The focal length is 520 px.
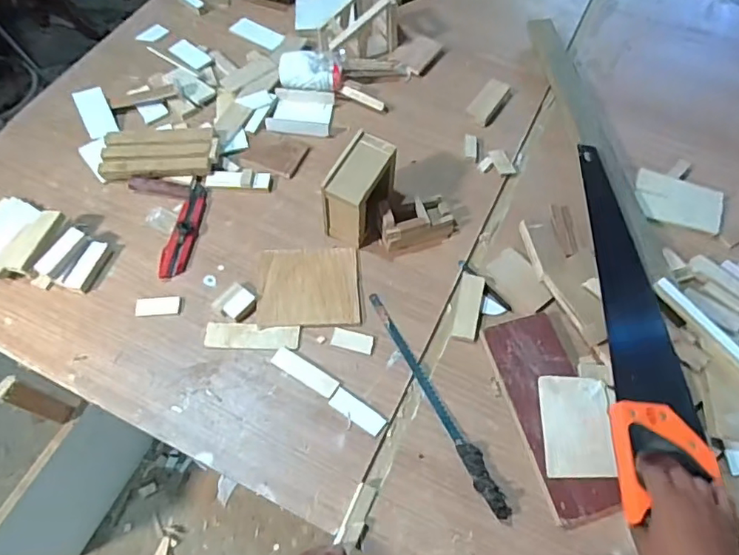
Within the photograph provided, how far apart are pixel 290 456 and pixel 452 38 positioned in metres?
0.790

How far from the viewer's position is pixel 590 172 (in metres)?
0.744

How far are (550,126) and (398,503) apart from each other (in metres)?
0.649

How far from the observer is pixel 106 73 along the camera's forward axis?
0.907 meters

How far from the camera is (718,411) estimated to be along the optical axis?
0.585m

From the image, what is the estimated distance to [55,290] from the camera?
2.371 ft

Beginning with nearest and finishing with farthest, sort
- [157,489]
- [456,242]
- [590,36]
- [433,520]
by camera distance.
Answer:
[433,520] < [456,242] < [590,36] < [157,489]

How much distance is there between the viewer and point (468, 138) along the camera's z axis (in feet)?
2.722

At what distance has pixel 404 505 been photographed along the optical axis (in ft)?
1.944

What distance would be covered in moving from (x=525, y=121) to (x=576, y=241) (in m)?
0.259

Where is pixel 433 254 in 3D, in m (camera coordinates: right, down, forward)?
(0.093, -0.034, 0.750)

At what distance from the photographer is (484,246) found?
762 mm

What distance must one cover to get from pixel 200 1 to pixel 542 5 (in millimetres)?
677

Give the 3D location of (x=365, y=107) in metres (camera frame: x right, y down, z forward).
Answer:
(-0.005, -0.286, 0.869)

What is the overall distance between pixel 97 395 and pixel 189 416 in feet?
0.382

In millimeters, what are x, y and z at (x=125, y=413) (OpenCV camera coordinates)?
(-292, 163, 640)

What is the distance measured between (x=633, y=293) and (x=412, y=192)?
13.61 inches

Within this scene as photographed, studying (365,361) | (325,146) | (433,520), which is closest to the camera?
(433,520)

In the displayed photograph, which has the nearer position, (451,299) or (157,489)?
(451,299)

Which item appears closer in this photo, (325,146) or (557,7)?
(325,146)

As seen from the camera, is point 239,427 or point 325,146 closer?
point 239,427

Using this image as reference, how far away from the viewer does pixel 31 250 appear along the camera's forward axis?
70.6 centimetres

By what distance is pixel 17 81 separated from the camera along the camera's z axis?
193.5 centimetres
